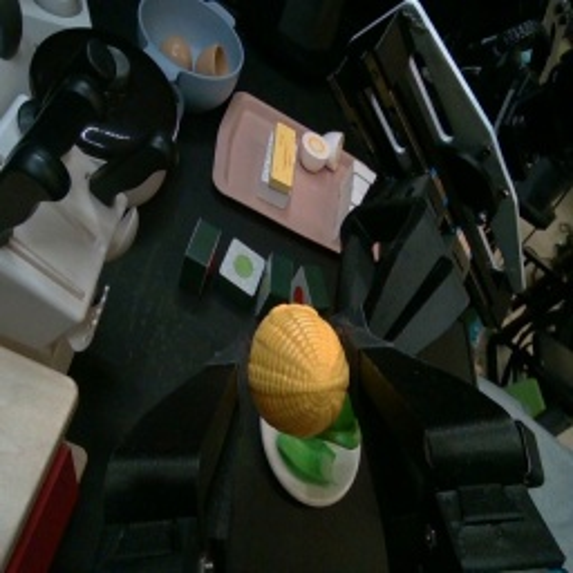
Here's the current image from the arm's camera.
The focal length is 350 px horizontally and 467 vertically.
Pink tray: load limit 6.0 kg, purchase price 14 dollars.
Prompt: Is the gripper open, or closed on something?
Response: The gripper is closed around a yellow object.

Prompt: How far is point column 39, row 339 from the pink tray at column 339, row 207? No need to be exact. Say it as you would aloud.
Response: forty-one centimetres

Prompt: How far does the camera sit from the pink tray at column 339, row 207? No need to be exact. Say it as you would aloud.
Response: fifty-three centimetres

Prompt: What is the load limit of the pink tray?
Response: The load limit of the pink tray is 6.0 kg.

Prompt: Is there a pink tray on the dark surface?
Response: Yes, there is.

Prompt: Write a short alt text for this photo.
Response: A black robot gripper holds a yellow toy corn cob above a dark table with toy food, a pink tray and a blue bowl.

